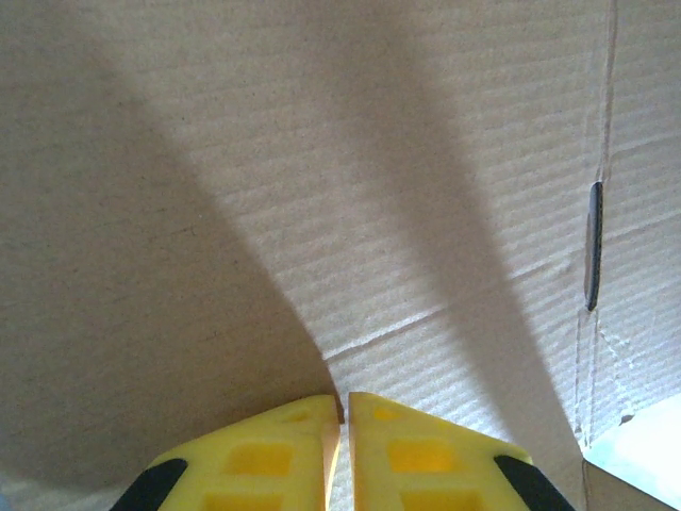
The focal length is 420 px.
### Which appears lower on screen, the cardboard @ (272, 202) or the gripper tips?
The gripper tips

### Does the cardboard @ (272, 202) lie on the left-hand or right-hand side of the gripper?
Left

